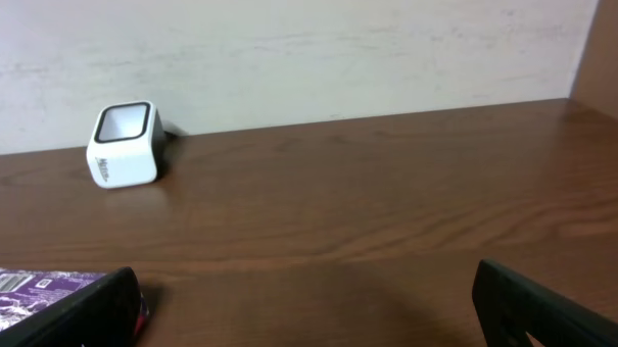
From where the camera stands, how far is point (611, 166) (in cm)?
43.1

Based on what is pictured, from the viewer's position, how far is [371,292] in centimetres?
29.0

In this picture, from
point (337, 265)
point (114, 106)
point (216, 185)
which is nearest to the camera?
point (337, 265)

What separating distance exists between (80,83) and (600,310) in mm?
711

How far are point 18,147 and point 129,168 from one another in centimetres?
31.3

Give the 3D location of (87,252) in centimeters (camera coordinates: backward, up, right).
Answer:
(-35.6, -8.7, -24.4)

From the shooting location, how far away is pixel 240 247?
13.74 inches

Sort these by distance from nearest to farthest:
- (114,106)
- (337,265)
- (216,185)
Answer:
1. (337,265)
2. (216,185)
3. (114,106)

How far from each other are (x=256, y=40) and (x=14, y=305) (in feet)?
1.466

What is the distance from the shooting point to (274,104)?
1.921 ft

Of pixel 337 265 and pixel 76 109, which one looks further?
pixel 76 109

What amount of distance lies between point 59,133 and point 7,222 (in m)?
0.220

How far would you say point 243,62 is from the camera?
0.542 metres

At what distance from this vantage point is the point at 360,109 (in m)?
0.606

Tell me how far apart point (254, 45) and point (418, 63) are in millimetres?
278

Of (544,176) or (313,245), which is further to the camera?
(544,176)

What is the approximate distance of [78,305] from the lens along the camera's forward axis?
0.072 m

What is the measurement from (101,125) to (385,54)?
457 millimetres

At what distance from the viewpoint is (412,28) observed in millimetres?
540

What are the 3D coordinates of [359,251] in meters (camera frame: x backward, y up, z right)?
(-0.333, -0.078, 0.050)

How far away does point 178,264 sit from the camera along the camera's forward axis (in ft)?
1.091

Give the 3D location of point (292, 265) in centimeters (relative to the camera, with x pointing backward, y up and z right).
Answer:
(-32.2, -9.0, -1.6)

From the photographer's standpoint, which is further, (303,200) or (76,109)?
(76,109)
